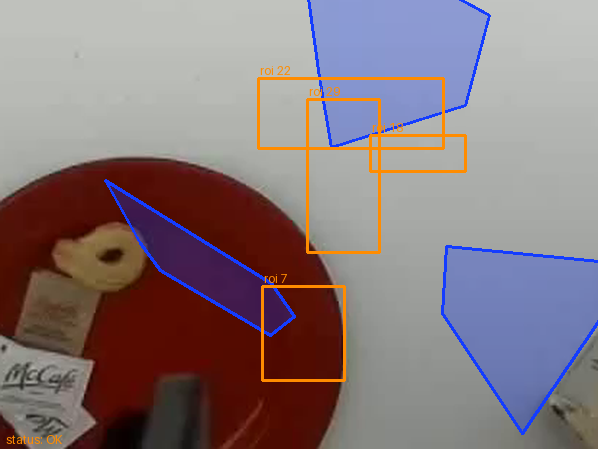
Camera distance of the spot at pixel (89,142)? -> ~61.9 centimetres
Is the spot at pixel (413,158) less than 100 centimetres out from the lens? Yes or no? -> yes
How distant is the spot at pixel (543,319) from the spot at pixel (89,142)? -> ~31.8 centimetres
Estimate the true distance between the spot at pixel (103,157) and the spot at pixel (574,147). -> ~29.7 centimetres
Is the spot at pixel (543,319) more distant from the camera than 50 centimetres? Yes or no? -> yes
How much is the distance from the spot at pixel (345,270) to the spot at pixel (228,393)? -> ~10.7 centimetres
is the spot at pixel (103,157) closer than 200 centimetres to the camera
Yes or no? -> yes
